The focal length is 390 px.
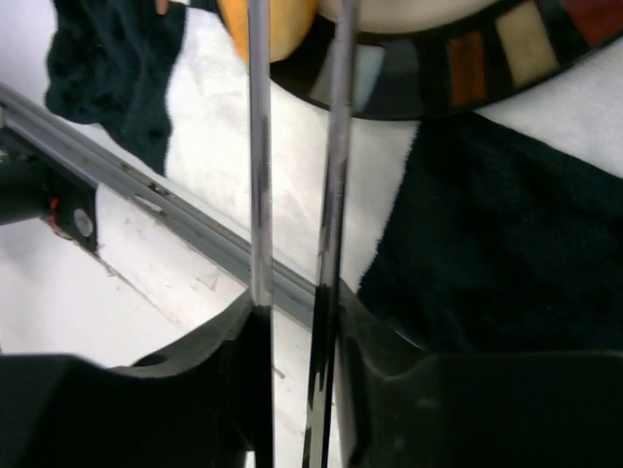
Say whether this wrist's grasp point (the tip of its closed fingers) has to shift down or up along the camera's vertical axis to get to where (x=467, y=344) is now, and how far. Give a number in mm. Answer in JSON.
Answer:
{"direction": "down", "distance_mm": 30}

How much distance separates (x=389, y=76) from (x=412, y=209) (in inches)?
2.25

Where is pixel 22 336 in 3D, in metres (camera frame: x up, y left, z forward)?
(-0.179, 0.520, 0.680)

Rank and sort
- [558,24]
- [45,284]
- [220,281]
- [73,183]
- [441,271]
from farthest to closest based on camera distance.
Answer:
[45,284] > [73,183] > [220,281] > [441,271] > [558,24]

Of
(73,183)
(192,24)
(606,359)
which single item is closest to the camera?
(606,359)

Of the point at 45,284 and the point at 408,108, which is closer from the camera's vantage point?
the point at 408,108

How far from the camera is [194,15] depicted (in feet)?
0.702

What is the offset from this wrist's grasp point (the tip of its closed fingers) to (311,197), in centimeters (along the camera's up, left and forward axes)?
(4.0, -0.4, 5.6)

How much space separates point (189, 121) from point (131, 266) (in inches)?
7.43

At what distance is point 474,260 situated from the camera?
0.537ft

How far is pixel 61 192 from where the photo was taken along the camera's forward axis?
387mm

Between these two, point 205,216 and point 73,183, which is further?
point 73,183

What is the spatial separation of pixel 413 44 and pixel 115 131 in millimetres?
232

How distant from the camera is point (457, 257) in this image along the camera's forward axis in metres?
0.167

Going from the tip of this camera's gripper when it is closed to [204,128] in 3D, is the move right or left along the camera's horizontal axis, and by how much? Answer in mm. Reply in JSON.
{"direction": "left", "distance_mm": 62}

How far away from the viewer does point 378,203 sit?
0.182 m

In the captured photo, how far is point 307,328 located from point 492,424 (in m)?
0.224

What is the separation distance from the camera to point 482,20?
0.128 meters

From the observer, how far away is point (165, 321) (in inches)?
14.32

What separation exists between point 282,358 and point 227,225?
102 millimetres

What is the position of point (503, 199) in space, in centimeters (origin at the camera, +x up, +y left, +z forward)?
(1.5, -7.5, 15.0)

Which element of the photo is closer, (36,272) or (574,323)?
(574,323)

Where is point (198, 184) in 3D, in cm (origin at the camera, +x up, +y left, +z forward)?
(3.5, 7.8, 25.9)

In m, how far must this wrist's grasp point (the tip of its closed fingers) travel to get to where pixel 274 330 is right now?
0.129

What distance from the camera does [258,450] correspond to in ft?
0.349

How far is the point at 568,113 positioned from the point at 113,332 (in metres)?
0.486

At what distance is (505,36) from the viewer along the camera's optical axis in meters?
0.123
